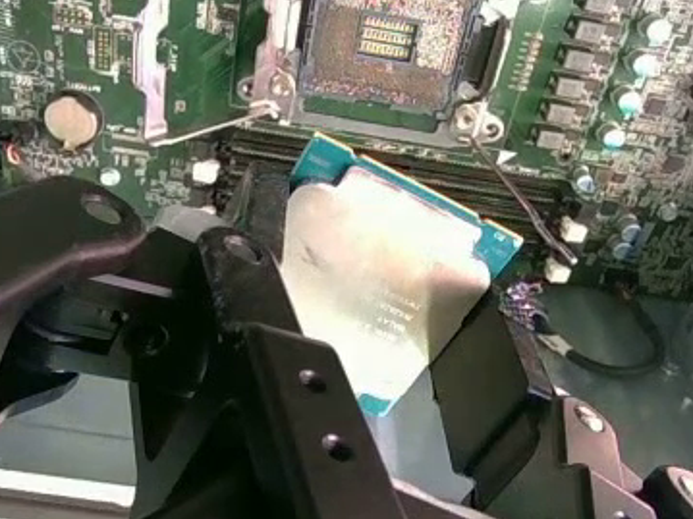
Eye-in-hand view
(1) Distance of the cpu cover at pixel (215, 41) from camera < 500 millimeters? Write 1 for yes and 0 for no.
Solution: 1
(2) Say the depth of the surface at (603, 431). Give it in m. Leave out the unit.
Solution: 0.115
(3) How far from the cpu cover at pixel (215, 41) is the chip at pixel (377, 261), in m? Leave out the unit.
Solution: 0.171
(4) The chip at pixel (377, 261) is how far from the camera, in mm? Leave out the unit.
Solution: 141
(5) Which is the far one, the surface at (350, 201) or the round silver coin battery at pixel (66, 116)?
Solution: round silver coin battery at pixel (66, 116)
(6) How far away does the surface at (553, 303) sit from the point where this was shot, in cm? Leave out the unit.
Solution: 32.7
